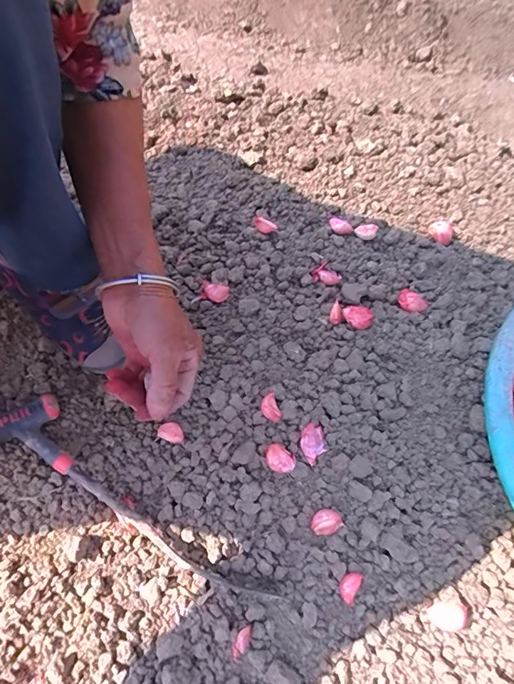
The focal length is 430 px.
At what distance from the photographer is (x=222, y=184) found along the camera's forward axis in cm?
58.8

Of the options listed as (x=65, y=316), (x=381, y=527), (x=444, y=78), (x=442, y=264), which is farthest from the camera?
(x=444, y=78)

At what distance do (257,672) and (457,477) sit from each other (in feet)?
0.83

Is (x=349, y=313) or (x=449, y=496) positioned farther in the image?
(x=349, y=313)

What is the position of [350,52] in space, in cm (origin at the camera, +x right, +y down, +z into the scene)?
(17.7, -55.0, 81.6)

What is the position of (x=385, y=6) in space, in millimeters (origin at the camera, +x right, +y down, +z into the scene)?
(241, -632, 808)

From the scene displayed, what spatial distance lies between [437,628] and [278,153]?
1.920 ft

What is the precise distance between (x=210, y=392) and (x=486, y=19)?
2.936ft

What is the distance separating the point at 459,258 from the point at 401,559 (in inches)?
13.78

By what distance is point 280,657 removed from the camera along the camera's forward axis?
1.206 feet

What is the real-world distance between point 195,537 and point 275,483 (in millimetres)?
90

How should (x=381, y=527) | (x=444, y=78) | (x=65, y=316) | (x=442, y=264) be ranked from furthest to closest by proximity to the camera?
(x=444, y=78), (x=442, y=264), (x=65, y=316), (x=381, y=527)

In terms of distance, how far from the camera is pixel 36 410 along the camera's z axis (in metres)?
0.43

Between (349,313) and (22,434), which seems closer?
(22,434)

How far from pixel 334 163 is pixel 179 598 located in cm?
56.0

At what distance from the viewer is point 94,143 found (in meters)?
0.32

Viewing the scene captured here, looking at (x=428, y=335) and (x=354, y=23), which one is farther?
(x=354, y=23)

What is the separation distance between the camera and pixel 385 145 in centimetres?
62.8

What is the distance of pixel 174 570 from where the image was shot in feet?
1.30

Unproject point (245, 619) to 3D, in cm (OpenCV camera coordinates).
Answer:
(-1.0, 24.6, 38.1)

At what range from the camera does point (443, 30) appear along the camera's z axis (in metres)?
0.80

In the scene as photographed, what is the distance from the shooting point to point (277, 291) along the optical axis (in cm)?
51.6

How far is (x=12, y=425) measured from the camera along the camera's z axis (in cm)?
42.1
